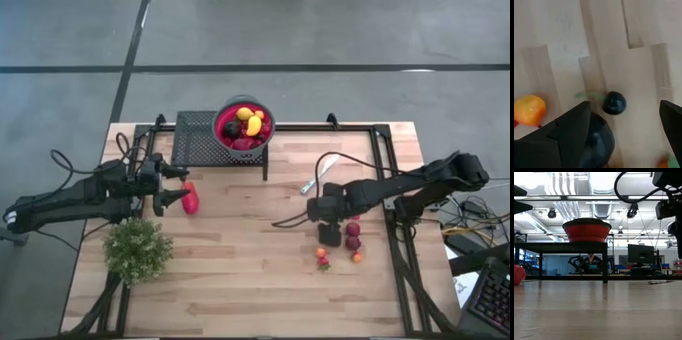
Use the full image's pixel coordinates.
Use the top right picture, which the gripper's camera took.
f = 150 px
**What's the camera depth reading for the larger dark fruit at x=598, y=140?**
about 146 millimeters

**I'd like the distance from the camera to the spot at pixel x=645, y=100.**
about 173 millimeters

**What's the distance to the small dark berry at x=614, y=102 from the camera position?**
about 153 millimeters

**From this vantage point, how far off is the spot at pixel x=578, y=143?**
about 82 millimeters

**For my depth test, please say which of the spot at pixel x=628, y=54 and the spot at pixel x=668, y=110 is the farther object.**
the spot at pixel x=628, y=54

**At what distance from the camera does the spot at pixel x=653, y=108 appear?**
about 174 millimeters

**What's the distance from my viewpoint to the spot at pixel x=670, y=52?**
about 164 millimeters

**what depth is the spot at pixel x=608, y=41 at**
about 166 millimeters

